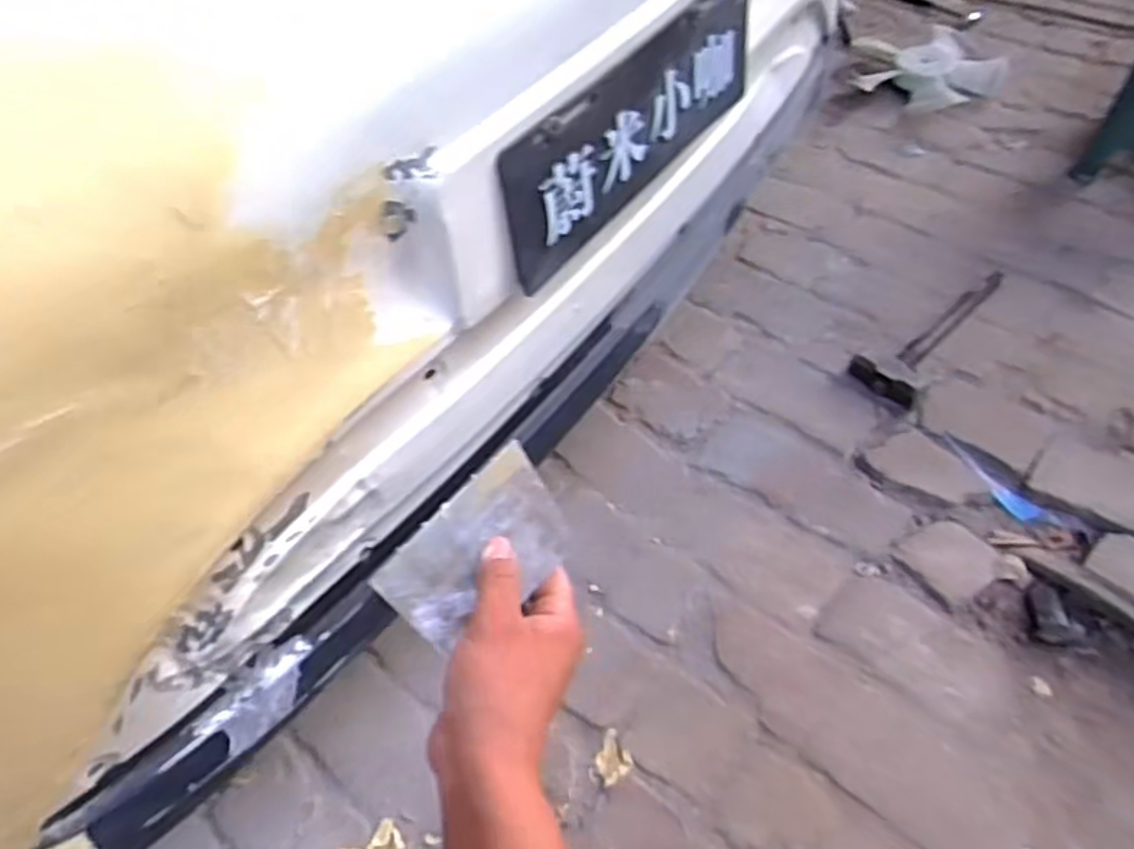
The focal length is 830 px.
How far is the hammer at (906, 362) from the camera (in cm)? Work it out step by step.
Opposite edges: (994, 271), (896, 410)
Physical span parallel to the image plane ≈ 24.2 cm
Span in pixels = √((994 − 896)² + (410 − 271)²) = 170 px
Distance = focal length × physical span / span in pixels = 830 × 24.2 / 170 = 118.2 cm
